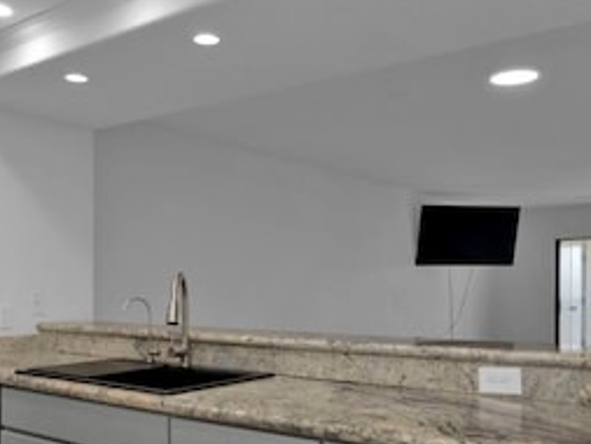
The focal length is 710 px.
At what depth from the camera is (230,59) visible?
9.18 ft

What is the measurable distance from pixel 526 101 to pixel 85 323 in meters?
2.89

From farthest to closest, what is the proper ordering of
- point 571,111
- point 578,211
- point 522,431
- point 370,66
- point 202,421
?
point 578,211 → point 571,111 → point 370,66 → point 202,421 → point 522,431

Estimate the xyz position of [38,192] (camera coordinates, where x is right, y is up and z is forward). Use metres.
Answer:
(-1.33, 0.14, 3.60)

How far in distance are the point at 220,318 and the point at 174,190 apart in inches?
42.2

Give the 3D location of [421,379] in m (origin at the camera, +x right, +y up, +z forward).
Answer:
(0.39, -0.50, 2.21)

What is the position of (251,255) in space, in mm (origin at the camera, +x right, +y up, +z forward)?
(-380, -297, 5792)

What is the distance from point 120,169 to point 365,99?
5.27 feet

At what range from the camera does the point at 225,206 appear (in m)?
5.55

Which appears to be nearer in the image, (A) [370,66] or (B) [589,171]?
(A) [370,66]

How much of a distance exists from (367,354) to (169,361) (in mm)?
811

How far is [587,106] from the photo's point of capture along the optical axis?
4586mm

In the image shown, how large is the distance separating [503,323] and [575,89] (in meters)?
6.76

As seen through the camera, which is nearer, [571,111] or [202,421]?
[202,421]

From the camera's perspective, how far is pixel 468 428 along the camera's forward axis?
1608 mm

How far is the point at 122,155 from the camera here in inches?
182

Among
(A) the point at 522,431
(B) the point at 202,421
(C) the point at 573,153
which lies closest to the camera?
(A) the point at 522,431

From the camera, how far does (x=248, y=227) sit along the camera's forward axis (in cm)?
580

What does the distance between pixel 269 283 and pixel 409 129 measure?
172 centimetres

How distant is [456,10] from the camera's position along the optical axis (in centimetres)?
243

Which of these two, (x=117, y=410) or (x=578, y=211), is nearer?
(x=117, y=410)

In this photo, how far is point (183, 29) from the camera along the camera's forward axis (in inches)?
98.2

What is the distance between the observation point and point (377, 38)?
8.70 ft
